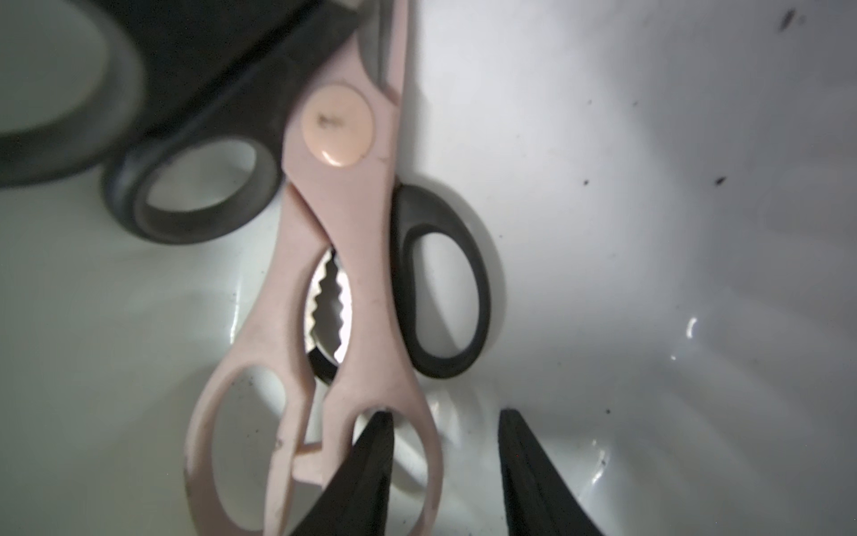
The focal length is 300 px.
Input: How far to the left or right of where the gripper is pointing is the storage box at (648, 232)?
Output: 59 mm to the right.
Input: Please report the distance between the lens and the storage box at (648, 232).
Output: 81 mm.
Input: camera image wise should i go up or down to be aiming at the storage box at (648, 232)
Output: Up.
